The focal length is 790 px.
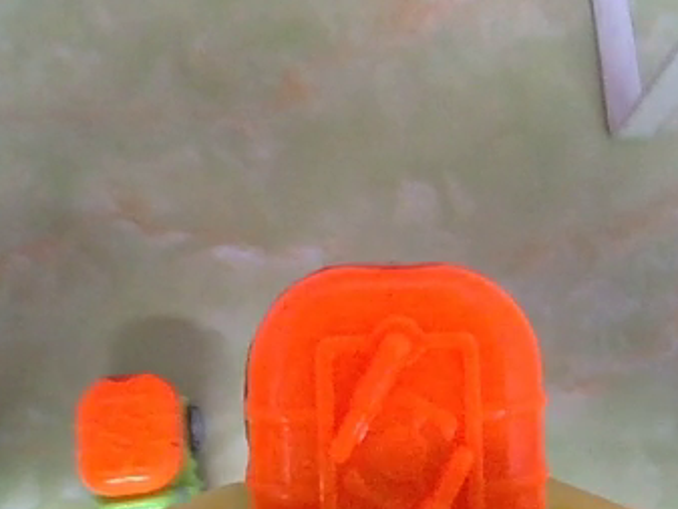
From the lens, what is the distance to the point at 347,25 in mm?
260

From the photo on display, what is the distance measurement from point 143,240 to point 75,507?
0.261 feet

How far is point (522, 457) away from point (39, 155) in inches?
8.88

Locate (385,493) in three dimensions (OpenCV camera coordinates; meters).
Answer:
(0.004, 0.019, 0.065)

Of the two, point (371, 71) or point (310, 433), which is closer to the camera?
point (310, 433)

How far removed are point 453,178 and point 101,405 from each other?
12.2cm

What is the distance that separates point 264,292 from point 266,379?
0.573 feet

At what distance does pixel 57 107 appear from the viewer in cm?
25.9

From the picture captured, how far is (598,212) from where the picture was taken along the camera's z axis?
24.1 cm

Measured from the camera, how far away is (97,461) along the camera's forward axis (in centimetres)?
19.7

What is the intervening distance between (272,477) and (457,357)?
0.018m

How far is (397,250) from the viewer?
241 mm

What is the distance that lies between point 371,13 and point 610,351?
134 millimetres

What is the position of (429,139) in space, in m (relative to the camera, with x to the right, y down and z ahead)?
(0.029, -0.037, 0.249)

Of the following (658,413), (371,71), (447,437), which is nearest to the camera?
(447,437)

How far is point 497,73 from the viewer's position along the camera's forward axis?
253 millimetres

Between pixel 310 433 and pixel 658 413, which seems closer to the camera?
pixel 310 433

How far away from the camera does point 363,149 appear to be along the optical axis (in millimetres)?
250

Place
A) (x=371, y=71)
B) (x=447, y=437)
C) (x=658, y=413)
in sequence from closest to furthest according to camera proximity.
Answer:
(x=447, y=437) → (x=658, y=413) → (x=371, y=71)

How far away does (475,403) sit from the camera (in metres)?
0.065

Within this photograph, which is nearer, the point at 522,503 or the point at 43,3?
the point at 522,503

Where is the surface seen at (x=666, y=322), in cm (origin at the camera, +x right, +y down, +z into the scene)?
(9.8, 2.0, 23.2)

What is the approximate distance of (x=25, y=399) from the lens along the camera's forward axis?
0.237m
